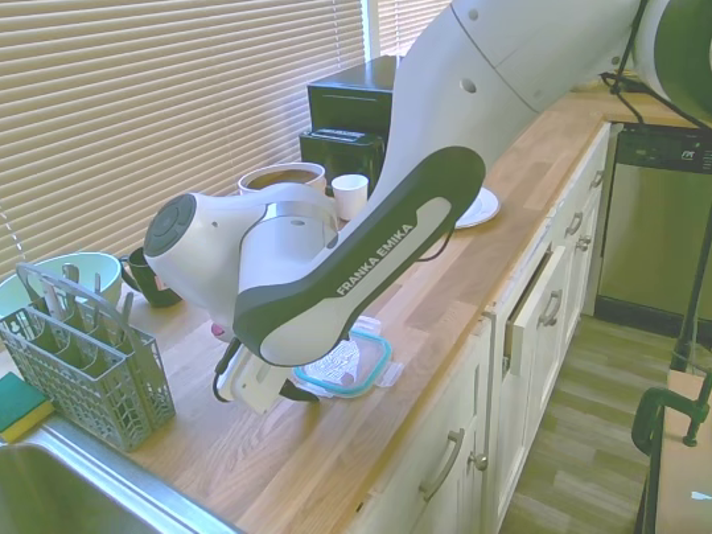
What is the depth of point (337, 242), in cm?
40.5
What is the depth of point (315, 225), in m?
0.482
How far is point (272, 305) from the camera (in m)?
0.415
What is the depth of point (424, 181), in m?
0.368
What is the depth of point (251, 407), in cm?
59.0
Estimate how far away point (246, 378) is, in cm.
57.5
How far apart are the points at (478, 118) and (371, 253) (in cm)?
12.5
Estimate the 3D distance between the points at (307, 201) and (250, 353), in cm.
20.0
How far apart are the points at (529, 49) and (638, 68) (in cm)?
9.9
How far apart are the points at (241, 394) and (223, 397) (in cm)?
1.9
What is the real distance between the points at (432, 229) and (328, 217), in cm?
14.0
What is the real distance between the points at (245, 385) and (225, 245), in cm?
18.1
